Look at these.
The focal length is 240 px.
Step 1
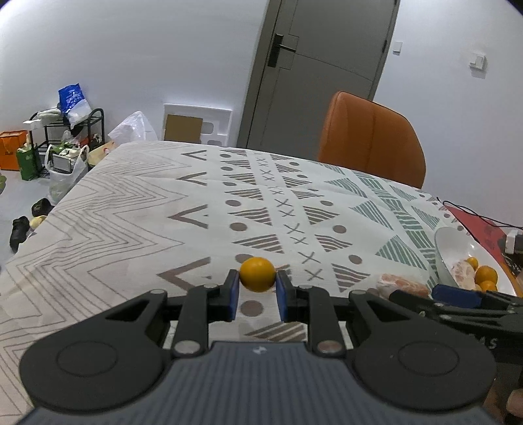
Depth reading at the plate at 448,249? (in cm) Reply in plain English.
28.7 cm.
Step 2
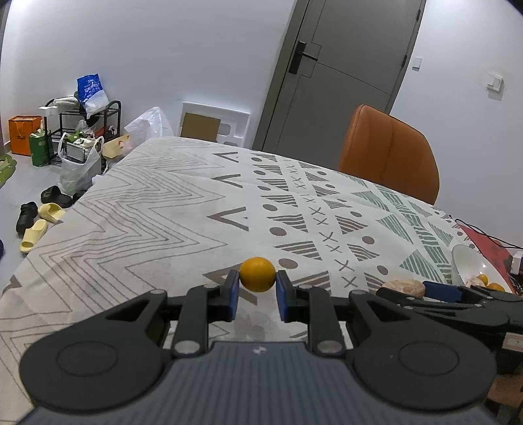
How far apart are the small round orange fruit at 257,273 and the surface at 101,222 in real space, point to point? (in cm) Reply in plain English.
Around 16.2 cm, point to point.
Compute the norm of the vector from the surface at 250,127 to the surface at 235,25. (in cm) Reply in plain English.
About 71.6 cm apart.
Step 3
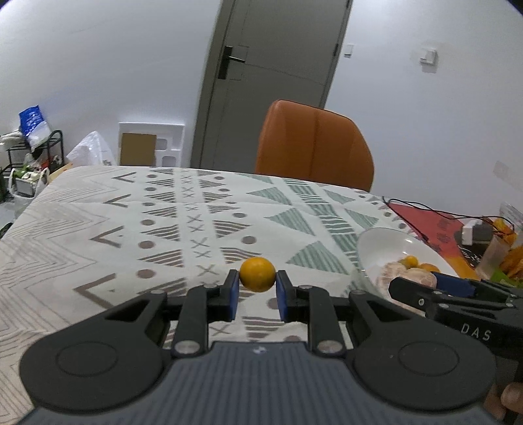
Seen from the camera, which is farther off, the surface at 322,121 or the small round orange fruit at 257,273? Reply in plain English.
The surface at 322,121 lies farther out.
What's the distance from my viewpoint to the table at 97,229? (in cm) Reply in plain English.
Estimated at 25.3 cm.
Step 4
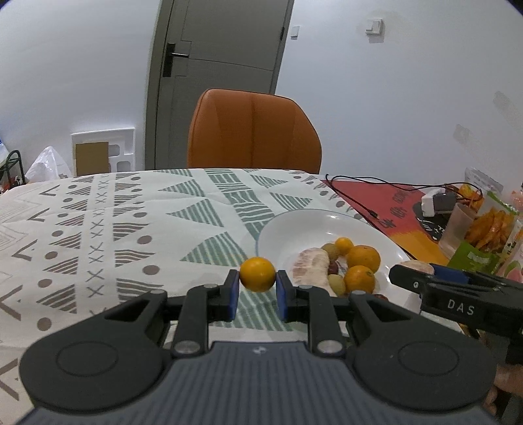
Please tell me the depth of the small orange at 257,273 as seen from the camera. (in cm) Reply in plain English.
It's 14.3 cm away.
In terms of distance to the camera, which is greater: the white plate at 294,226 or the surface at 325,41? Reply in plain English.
It would be the surface at 325,41.
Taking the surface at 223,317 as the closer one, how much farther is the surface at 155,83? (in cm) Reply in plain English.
Depth difference is 117.0 cm.
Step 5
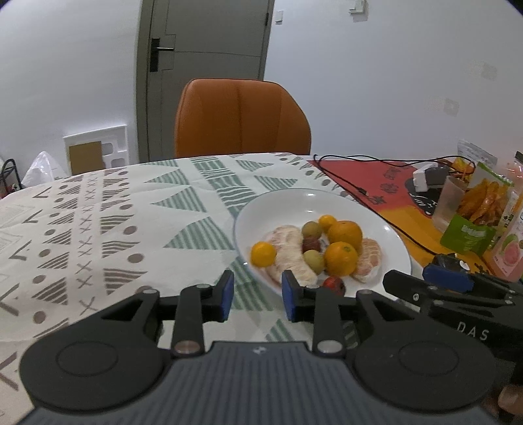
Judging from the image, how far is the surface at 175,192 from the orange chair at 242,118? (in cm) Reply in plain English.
~49.6 cm
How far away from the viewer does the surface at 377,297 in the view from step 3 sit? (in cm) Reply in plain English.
It's roughly 8.8 cm from the lens.
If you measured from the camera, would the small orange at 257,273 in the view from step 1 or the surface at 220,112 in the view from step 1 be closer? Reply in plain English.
Pretty sure it's the small orange at 257,273 in the view from step 1.
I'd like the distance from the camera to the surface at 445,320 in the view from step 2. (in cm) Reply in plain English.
11.5 cm, roughly.
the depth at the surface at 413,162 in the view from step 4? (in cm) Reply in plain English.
I'd estimate 75.9 cm.
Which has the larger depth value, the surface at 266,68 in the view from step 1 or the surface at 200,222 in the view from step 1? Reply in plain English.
The surface at 266,68 in the view from step 1 is farther.
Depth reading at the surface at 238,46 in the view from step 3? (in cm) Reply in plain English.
It's 127.3 cm away.
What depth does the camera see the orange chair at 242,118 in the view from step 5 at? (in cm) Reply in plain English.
The orange chair at 242,118 in the view from step 5 sits about 75.0 cm away.
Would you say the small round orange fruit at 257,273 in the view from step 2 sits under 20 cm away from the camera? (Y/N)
Y.
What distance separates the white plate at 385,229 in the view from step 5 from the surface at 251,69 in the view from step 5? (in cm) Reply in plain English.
My estimate is 162.4 cm.
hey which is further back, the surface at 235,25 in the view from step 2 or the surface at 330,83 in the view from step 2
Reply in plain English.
The surface at 330,83 in the view from step 2, it's more distant.
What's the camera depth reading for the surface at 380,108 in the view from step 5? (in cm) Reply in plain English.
Somewhere near 80.9 cm.
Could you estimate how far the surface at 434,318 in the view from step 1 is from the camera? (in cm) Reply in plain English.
It's 11.5 cm away.
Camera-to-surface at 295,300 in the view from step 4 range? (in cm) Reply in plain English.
Its depth is about 10.3 cm.
